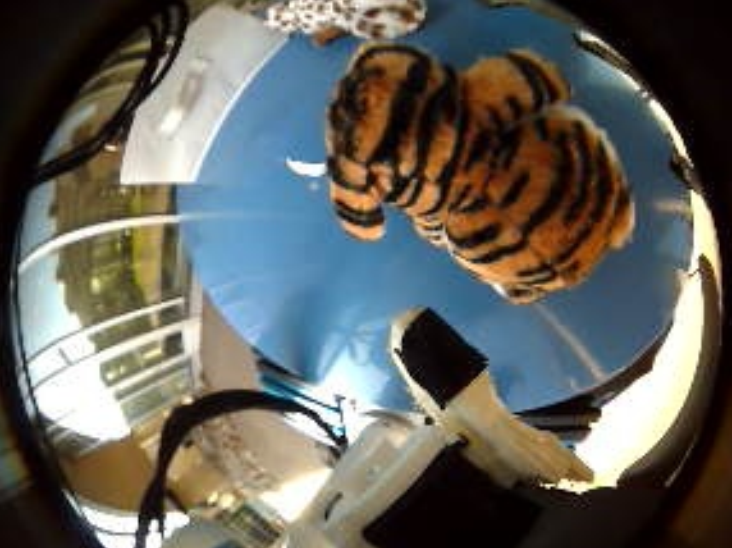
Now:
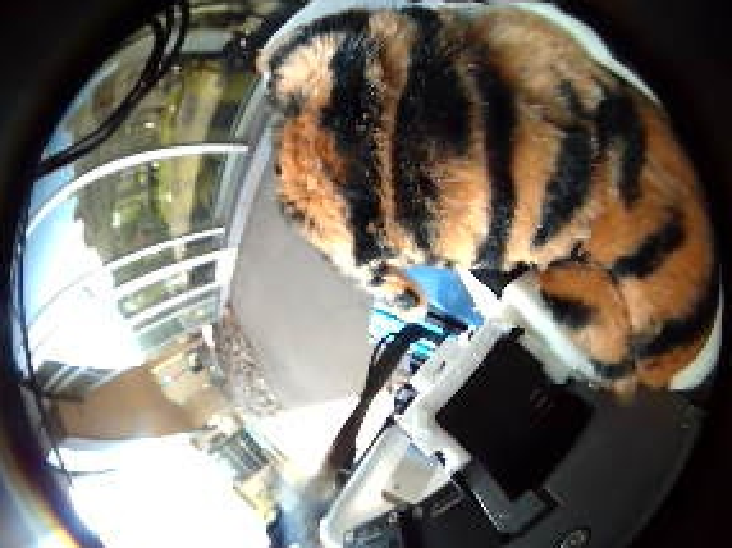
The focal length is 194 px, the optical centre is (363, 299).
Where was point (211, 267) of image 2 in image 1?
[179, 337]
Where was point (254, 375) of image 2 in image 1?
[240, 448]
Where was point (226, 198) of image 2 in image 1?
[181, 269]
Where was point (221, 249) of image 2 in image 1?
[183, 319]
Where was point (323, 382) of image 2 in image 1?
[306, 451]
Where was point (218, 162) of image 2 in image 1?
[170, 235]
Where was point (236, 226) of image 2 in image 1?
[194, 296]
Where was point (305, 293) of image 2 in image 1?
hidden
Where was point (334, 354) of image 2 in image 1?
hidden
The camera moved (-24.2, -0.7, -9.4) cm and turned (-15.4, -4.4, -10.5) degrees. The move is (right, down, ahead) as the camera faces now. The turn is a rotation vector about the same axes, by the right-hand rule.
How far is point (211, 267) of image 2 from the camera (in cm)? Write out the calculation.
Same point in image 1: (179, 337)
Lens distortion: too large to triangulate
Depth ≈ 250.5 cm
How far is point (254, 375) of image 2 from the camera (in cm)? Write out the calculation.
Same point in image 1: (240, 448)
Lens distortion: too large to triangulate
Depth ≈ 404.2 cm
